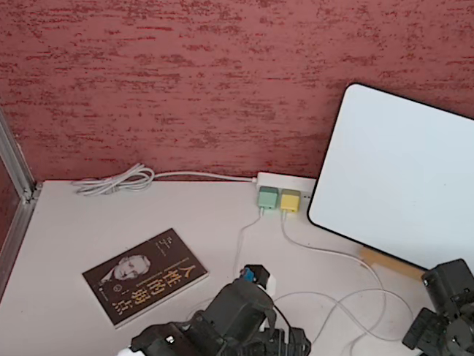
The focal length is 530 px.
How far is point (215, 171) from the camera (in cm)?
124.4
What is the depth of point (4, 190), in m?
1.189
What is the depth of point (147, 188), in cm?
122.3
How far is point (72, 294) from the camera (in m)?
1.041
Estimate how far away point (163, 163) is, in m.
1.227
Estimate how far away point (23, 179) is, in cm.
122.7
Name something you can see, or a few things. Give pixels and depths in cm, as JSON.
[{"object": "green charger plug", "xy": [268, 196], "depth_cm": 118.2}, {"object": "wooden tablet stand", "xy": [383, 262], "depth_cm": 105.5}, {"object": "dark portrait book", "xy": [128, 281], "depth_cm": 104.6}, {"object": "white power strip cord", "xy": [135, 178], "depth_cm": 121.9}]
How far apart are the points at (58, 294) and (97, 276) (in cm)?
8.0
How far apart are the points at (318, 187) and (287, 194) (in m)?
0.125
